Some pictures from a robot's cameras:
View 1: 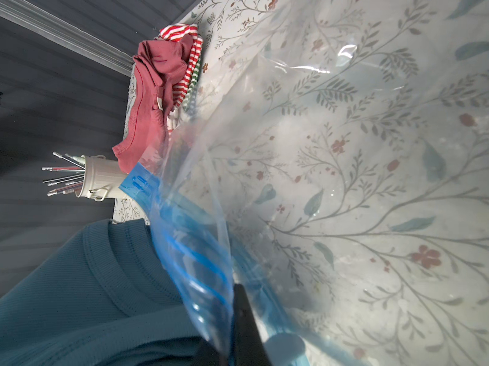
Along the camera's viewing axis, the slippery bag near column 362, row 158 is 19 centimetres out.
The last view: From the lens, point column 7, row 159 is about 48 centimetres away.
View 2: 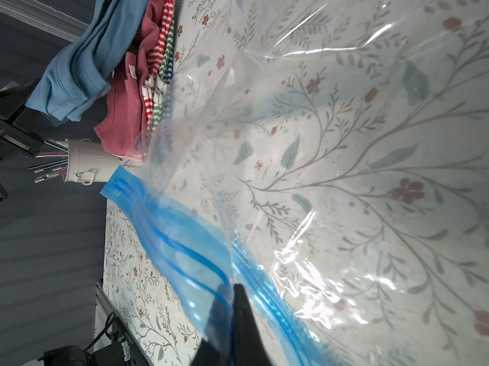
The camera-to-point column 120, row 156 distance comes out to 41 centimetres.
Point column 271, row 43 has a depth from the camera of 21 centimetres.
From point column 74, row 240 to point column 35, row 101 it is 47 centimetres.
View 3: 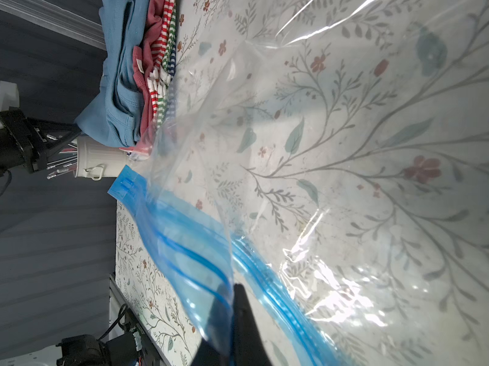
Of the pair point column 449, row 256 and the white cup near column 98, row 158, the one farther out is the white cup near column 98, row 158.
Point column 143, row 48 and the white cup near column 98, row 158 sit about 25 centimetres from each other.
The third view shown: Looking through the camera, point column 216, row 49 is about 27 centimetres away.
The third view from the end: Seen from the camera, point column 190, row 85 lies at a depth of 37 centimetres.
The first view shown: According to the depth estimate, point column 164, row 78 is 38 centimetres from the camera.
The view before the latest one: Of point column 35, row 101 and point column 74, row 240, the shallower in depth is point column 35, row 101.
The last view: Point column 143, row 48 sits 33 centimetres from the camera.
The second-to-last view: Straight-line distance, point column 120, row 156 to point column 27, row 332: 56 centimetres.
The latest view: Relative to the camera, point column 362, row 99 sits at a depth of 15 centimetres.
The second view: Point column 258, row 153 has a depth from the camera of 22 centimetres.
